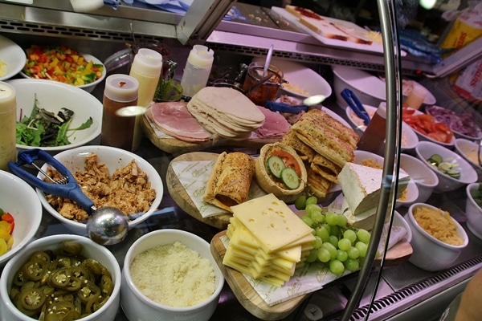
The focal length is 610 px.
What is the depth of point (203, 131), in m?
1.28
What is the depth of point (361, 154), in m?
1.37
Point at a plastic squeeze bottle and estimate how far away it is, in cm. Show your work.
Location: (146, 83)
Opposite edges: (136, 149), (149, 49)
Size in pixels = √((149 − 136)² + (149 − 49)²) = 101 px
Actual size ≈ 20.3 cm
Depth = focal length × actual size / size in pixels = 610 × 20.3 / 101 = 122.6 cm
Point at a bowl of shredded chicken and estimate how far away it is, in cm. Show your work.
Location: (104, 185)
Opposite edges: (37, 190), (162, 184)
Size in pixels = √((162 − 37)² + (190 − 184)²) = 125 px
Actual size ≈ 22.4 cm
Depth = focal length × actual size / size in pixels = 610 × 22.4 / 125 = 109.3 cm
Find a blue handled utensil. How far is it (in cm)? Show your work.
Location: (69, 188)
Opposite edges: (19, 153), (124, 238)
Size in pixels = √((124 − 19)² + (238 − 153)²) = 135 px
Actual size ≈ 22.1 cm
Depth = focal length × actual size / size in pixels = 610 × 22.1 / 135 = 99.9 cm
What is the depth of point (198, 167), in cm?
119.5
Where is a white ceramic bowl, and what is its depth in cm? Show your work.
Location: (112, 164)
Opposite edges: (37, 188), (157, 174)
Size in pixels = √((157 − 37)² + (188 − 174)²) = 121 px
Actual size ≈ 22.1 cm
Depth = focal length × actual size / size in pixels = 610 × 22.1 / 121 = 111.4 cm
